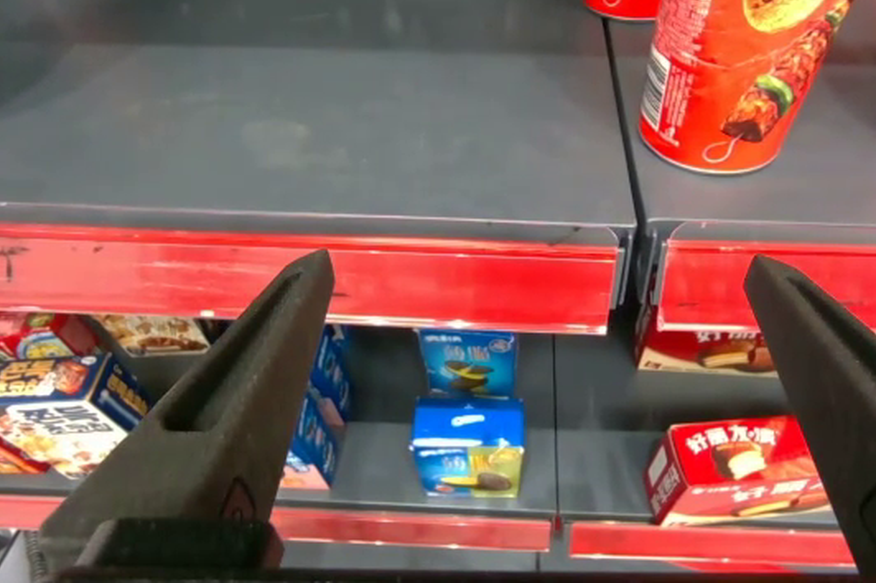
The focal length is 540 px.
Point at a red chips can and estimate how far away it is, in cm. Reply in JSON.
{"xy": [740, 48], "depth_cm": 19.8}
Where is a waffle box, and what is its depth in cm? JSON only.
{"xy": [731, 470], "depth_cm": 45.9}
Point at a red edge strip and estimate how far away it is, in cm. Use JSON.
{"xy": [516, 531], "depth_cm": 55.3}
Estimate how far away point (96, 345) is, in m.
0.619
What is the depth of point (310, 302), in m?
0.106
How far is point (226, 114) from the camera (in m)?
0.271
